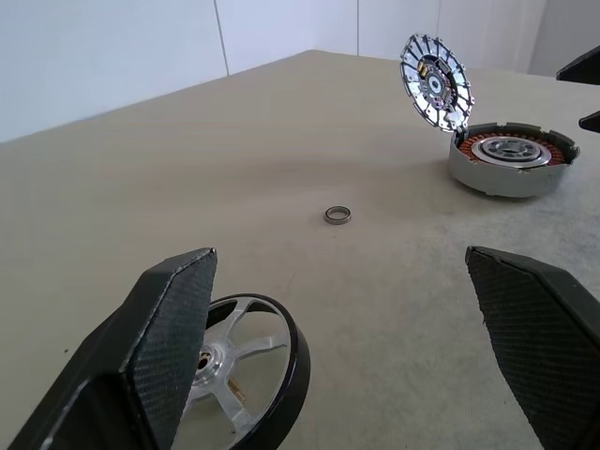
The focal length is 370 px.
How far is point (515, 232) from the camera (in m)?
0.24
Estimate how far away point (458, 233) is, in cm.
24.6
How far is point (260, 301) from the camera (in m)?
0.17
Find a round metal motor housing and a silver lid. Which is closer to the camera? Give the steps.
Round metal motor housing: at (502, 180), depth: about 26.2 cm
Silver lid: at (436, 83), depth: about 29.7 cm
Depths: 26.2 < 29.7
Closer: round metal motor housing
